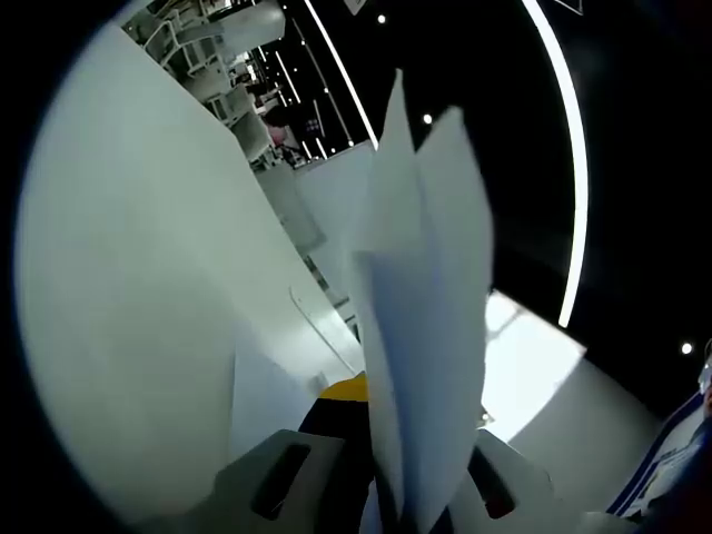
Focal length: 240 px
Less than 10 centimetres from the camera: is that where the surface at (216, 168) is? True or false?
false

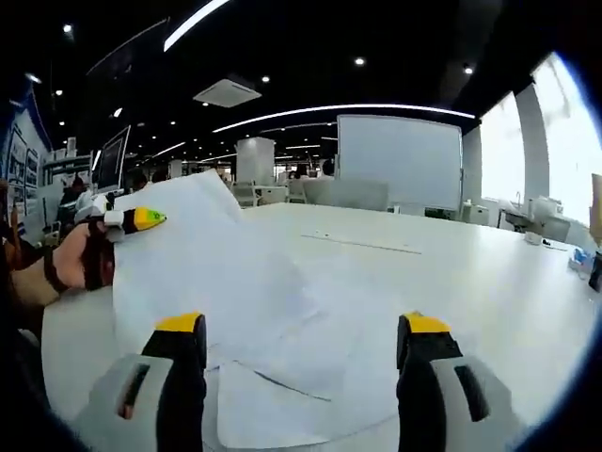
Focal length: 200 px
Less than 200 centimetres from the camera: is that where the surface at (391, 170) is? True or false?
true

